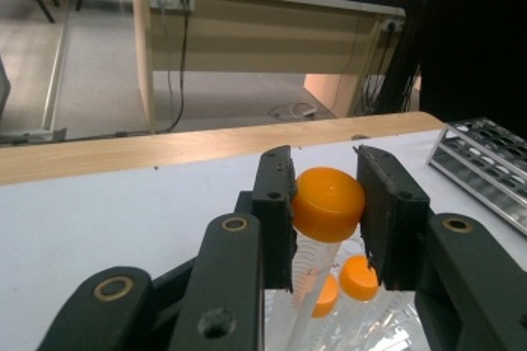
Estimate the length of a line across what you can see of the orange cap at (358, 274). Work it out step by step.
Actual span ≈ 2.1 cm
Edges: (358, 256), (358, 300)
Span in pixels = 300 - 256 = 44 px
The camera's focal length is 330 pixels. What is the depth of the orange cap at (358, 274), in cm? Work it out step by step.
Depth = focal length * actual span / span in pixels = 330 * 2.1 / 44 = 15.8 cm
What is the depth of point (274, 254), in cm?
8.3
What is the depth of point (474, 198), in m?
0.460
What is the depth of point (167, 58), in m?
1.414
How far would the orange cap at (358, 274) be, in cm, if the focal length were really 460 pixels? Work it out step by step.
Depth = focal length * actual span / span in pixels = 460 * 2.1 / 44 = 22.0 cm
